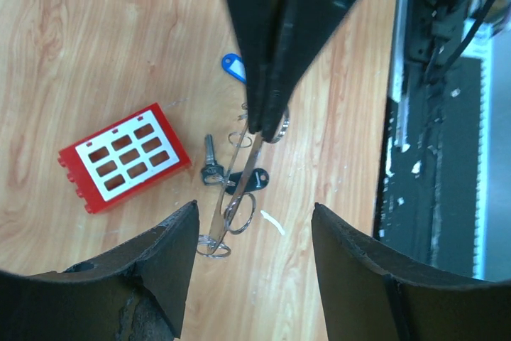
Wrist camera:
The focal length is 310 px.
Relative to the camera, the red block sits at a depth of 27 centimetres.
From the image, the width of the red block is estimated at 6 centimetres.
